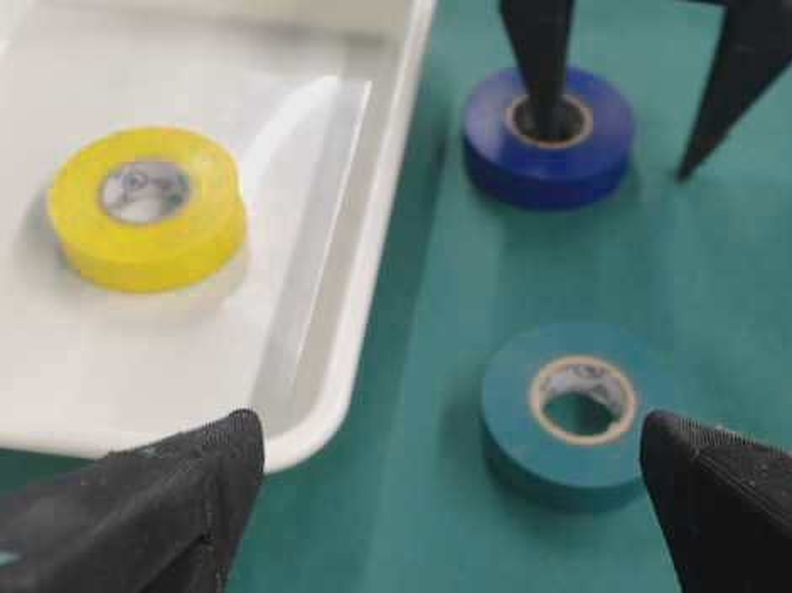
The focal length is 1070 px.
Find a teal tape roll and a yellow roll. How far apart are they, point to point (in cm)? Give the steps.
Teal tape roll: at (568, 470), depth ~ 36.1 cm
Yellow roll: at (145, 211), depth ~ 42.8 cm
Difference across the image ~ 18.9 cm
Depth difference = 42.8 - 36.1 = 6.7 cm
Distance = sqrt(difference across the image**2 + depth difference**2) = sqrt(18.9**2 + 6.7**2) = 20.1 cm
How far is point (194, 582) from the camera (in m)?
0.139
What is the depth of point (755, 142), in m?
0.486
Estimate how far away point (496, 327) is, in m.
0.419
